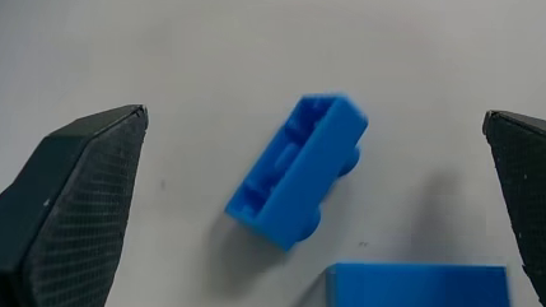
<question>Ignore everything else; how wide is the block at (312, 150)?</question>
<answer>About 1.6 cm, judging by the image.</answer>
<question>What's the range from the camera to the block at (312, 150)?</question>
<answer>It's roughly 10.4 cm from the lens.</answer>
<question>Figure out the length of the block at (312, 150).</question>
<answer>3.3 cm, roughly.</answer>
